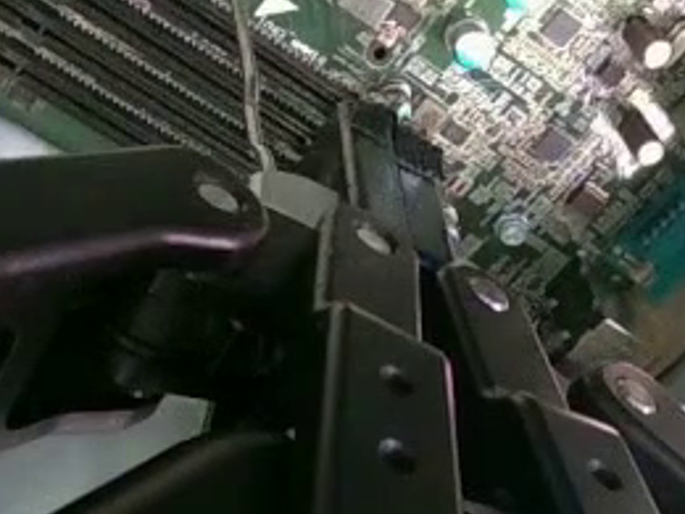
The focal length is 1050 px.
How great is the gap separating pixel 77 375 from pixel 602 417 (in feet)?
0.189

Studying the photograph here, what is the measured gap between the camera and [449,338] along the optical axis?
0.121 metres

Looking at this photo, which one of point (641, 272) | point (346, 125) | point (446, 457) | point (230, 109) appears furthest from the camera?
point (641, 272)

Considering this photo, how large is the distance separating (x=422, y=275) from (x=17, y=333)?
54 millimetres

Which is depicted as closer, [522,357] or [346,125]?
[522,357]

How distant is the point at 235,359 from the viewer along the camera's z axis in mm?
115

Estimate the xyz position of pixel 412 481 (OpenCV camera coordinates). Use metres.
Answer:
(0.005, 0.018, 0.084)

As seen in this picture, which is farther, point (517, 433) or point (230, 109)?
point (230, 109)

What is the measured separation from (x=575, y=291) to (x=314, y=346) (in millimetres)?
148

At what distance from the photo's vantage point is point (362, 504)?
79 millimetres

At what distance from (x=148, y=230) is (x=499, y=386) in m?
0.040

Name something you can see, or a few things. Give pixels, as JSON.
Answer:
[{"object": "thin wire locking lever", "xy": [246, 48]}]

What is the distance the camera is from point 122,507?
78 mm

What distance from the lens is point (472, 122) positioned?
0.223m

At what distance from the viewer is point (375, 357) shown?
98 millimetres

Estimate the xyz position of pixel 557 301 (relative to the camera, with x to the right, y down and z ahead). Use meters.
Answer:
(0.049, 0.010, 0.243)

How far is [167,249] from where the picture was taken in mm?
104

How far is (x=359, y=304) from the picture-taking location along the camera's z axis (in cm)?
11.0
